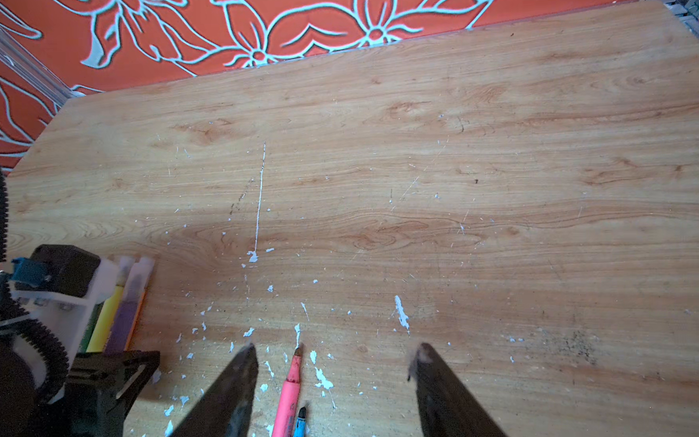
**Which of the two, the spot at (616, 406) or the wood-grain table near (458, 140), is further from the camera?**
The wood-grain table near (458, 140) is the more distant one.

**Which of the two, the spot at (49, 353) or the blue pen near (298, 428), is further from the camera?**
The blue pen near (298, 428) is the more distant one.

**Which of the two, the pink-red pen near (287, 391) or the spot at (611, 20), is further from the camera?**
The spot at (611, 20) is the more distant one.

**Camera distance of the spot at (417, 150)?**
The spot at (417, 150) sits about 33.9 cm away.

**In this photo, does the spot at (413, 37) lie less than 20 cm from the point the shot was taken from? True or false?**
false

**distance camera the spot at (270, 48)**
That's 49.9 cm.

